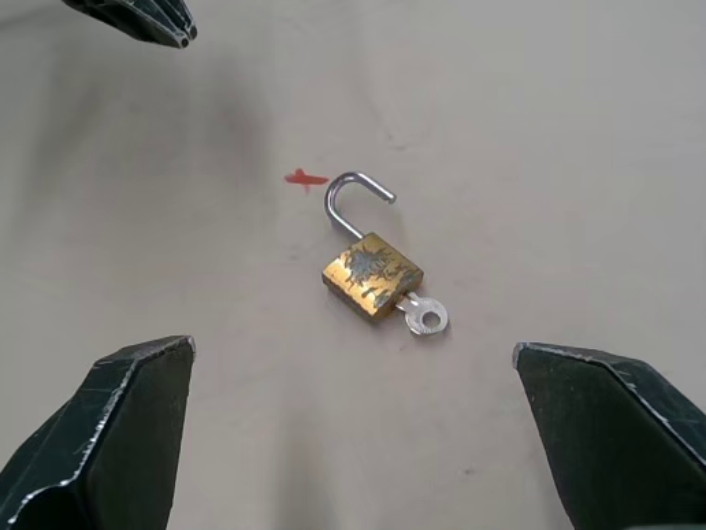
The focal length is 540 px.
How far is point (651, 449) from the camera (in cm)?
6.6
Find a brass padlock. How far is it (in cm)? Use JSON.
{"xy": [372, 277], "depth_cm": 17.3}
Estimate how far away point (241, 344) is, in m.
0.175
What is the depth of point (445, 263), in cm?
18.0
